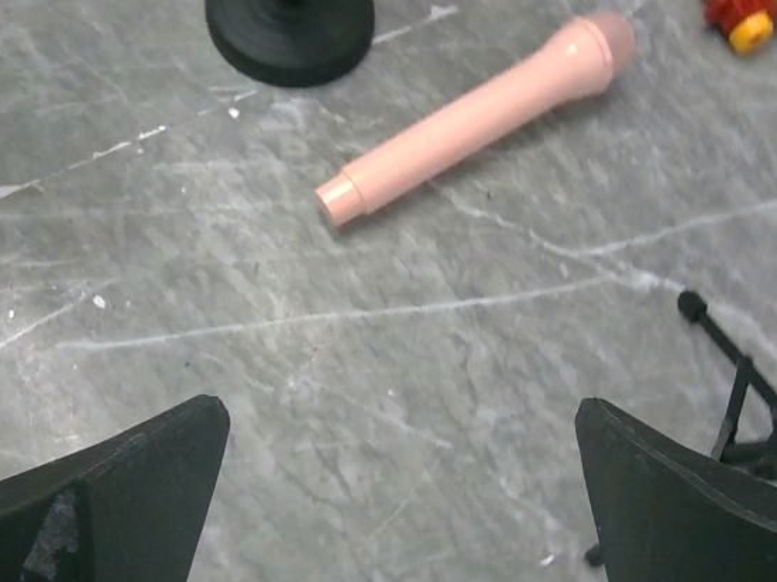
Prompt: How much distance separates the camera from the salmon pink microphone?
A) 7.2 inches
B) 3.4 inches
C) 15.1 inches
D) 31.6 inches
Response: C

Prompt: How far to the left or right of where the gripper is pointing is the salmon pink microphone?
A) 3.9 inches to the left
B) 3.9 inches to the right
Response: B

